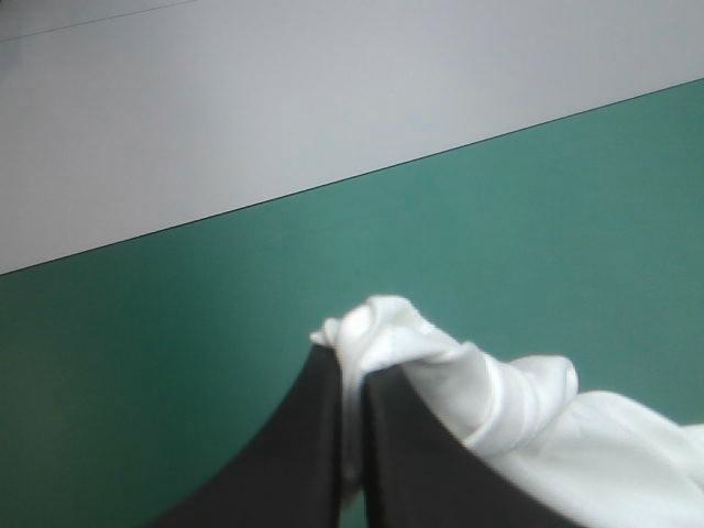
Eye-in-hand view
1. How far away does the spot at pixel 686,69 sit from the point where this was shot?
The camera is 66.3 cm from the spot at pixel 686,69.
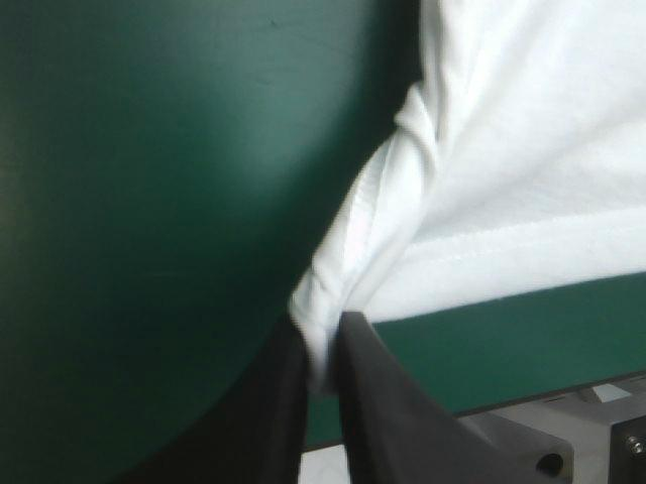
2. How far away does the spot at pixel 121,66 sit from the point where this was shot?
The camera is 12.9 cm from the spot at pixel 121,66.
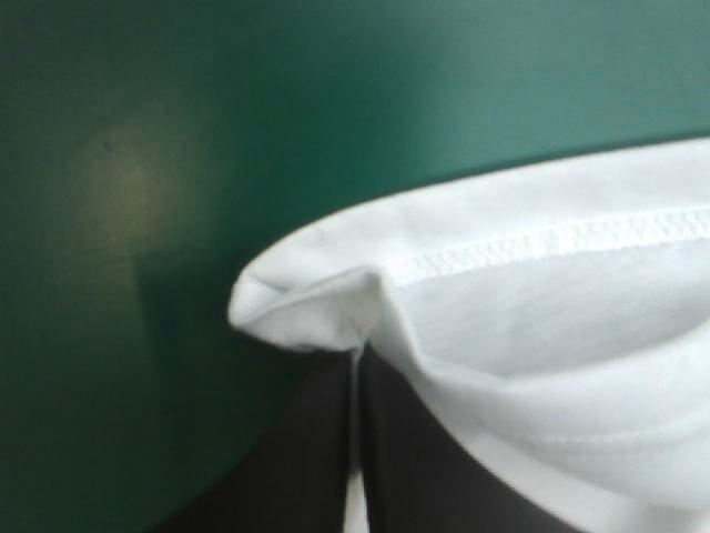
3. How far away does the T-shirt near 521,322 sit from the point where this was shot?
The camera is 12.0 cm from the T-shirt near 521,322.
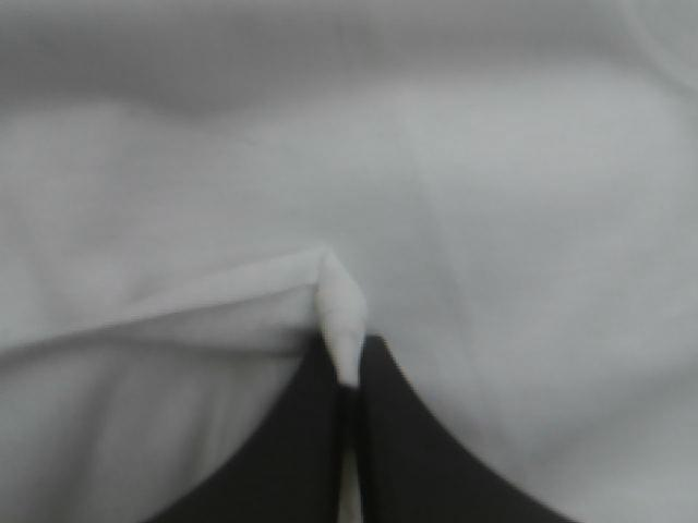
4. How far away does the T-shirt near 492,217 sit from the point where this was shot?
The camera is 11.8 cm from the T-shirt near 492,217.
